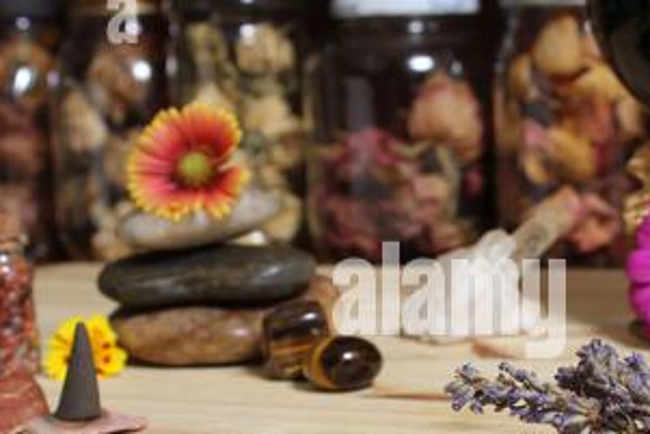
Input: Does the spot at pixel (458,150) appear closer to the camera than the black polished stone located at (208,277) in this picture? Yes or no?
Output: no
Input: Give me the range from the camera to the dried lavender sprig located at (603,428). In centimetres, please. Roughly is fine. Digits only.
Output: 53
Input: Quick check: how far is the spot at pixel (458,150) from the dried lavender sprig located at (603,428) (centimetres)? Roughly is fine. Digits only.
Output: 42
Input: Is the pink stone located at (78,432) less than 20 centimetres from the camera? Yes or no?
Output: no
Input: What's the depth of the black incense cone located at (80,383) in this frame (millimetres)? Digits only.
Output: 613
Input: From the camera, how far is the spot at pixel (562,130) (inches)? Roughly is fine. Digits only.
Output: 36
